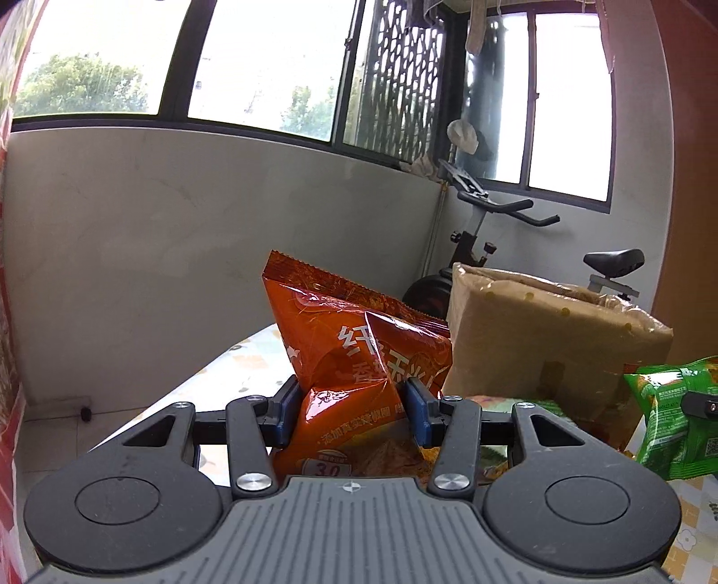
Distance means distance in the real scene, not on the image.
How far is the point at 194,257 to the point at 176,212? Roughly 0.167 m
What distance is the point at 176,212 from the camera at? Roughly 0.931 m
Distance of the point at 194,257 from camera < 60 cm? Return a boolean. False
